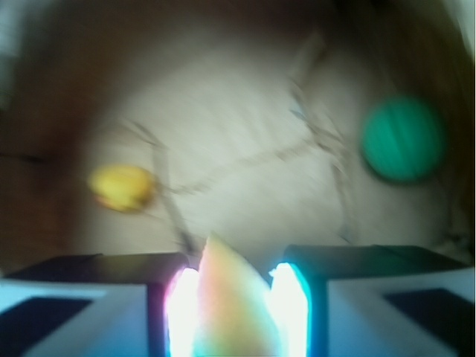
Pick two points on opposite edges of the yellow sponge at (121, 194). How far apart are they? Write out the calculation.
Actual span ≈ 3.3 cm
Edge pixels: (121, 164), (121, 211)
Apparent span = 211 − 164 = 47 px
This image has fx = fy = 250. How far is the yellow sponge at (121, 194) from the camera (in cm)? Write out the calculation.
Distance = focal length × actual span ÷ apparent span = 250 × 3.3 ÷ 47 = 17.6 cm
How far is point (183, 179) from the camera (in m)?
0.16
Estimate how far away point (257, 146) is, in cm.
15.6
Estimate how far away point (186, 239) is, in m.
0.16
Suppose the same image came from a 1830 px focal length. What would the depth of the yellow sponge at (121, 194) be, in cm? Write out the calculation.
Distance = focal length × actual span ÷ apparent span = 1830 × 3.3 ÷ 47 = 128.5 cm
